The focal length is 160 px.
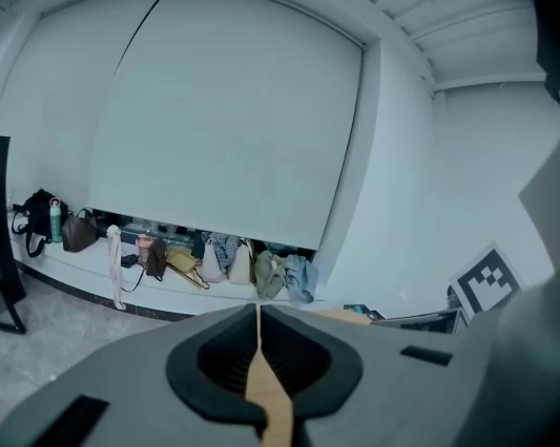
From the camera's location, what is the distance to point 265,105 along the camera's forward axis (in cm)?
88.3

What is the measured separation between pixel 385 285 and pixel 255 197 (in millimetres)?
1552

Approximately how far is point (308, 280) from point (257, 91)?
131.4 centimetres

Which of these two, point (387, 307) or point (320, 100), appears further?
point (387, 307)

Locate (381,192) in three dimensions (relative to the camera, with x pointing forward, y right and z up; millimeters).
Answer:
(1134, 787, 240)

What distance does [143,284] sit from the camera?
0.68 m

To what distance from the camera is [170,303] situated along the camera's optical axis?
30.47 inches

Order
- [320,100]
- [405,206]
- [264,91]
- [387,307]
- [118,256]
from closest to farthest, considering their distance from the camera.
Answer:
[118,256]
[264,91]
[320,100]
[405,206]
[387,307]

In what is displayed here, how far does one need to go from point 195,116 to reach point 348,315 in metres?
1.44

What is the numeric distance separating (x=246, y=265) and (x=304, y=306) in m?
0.60

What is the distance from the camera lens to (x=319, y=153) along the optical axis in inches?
43.68

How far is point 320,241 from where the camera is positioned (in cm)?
130.8

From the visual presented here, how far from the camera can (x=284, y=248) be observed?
4.958 feet

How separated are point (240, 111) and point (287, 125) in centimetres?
31.8

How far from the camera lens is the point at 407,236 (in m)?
1.40

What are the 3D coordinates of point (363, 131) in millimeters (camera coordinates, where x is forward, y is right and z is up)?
(1089, 653, 706)

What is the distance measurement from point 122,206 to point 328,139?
4.862ft

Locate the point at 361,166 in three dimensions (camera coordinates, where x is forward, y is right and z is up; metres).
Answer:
(1.074, 0.595, 0.412)

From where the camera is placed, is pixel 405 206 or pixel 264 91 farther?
pixel 405 206

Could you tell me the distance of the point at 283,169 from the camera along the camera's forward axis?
1037mm

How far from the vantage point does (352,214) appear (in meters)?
1.09

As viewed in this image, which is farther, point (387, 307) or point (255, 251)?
point (387, 307)

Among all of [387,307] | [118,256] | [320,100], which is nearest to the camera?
[118,256]
